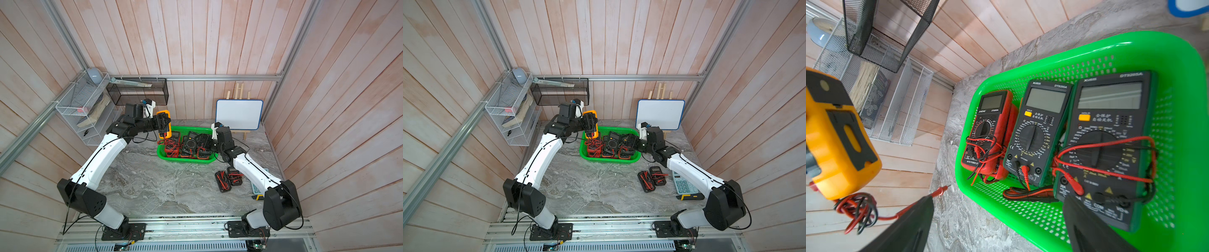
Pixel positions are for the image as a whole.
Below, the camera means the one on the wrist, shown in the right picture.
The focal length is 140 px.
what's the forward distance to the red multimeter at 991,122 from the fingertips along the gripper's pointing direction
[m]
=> 0.222 metres
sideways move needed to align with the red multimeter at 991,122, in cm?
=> 2.0 centimetres left
